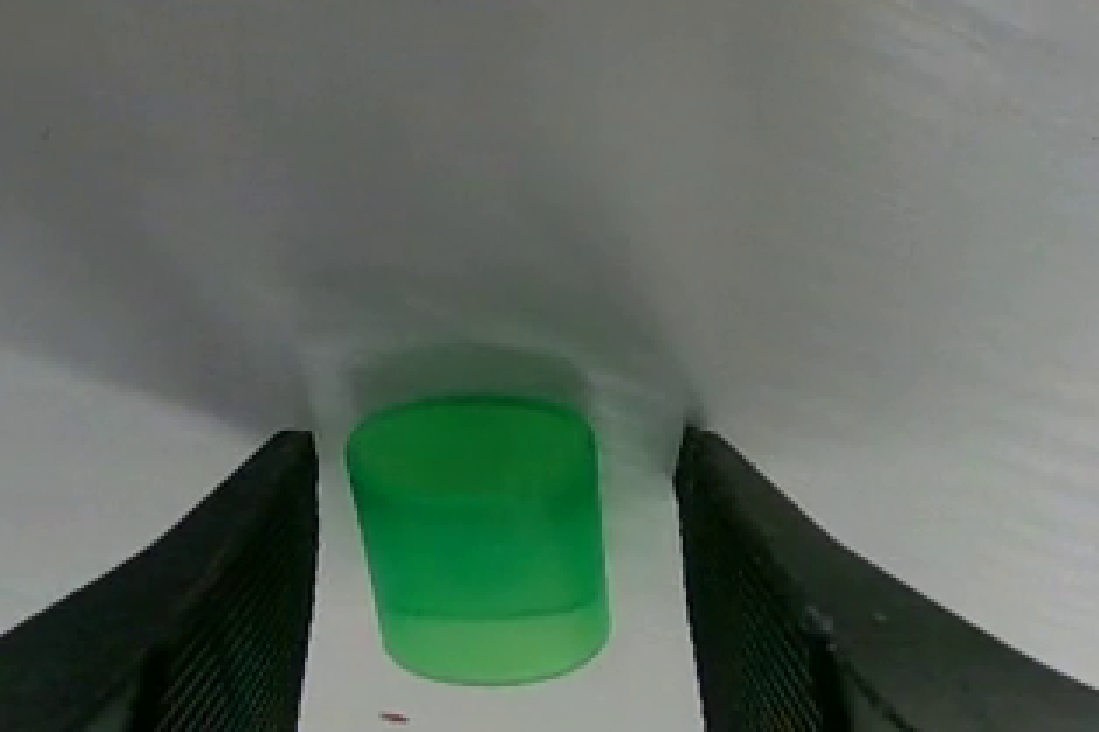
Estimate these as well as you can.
What's the camera's distance to the green cap (inches)? Return JSON.
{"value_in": 5.4}
Edge to edge, how wide is the green cap (inches)? Return JSON.
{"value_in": 1.0}
